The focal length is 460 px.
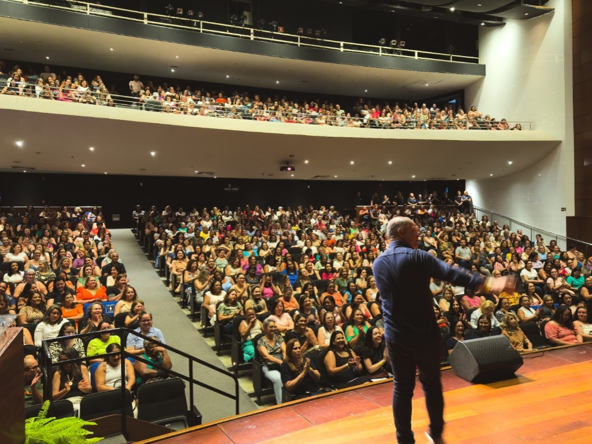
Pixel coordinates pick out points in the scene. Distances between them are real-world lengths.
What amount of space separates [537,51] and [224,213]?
32.0ft

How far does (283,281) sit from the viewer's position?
253 inches

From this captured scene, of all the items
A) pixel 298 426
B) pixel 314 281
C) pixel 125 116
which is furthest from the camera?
pixel 125 116

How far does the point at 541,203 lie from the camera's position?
523 inches

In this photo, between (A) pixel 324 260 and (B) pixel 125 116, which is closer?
(A) pixel 324 260

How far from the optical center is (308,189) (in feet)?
54.4

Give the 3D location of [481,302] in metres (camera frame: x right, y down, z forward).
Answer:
(2.38, 1.03, 5.91)

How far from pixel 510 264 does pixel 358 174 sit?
737 cm

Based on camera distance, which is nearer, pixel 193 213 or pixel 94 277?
pixel 94 277

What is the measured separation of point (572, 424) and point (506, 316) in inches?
104

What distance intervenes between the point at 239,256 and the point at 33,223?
4427mm

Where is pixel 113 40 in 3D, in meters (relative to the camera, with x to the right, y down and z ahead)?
(-4.35, -4.34, 10.99)

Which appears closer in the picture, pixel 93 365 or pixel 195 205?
pixel 93 365

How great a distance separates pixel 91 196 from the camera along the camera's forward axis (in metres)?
13.8

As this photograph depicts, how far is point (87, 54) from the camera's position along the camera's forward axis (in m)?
11.8

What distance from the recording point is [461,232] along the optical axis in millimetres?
10994

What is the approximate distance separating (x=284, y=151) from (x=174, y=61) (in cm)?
393

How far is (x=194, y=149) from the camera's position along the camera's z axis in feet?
36.7

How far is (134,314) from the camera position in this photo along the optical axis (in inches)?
182

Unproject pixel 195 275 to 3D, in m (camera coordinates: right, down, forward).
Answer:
(-1.46, 0.78, 6.73)

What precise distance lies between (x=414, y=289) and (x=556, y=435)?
1204mm

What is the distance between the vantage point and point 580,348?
420 centimetres

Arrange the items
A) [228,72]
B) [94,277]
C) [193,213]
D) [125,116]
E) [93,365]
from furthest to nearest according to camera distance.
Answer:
[228,72]
[193,213]
[125,116]
[94,277]
[93,365]
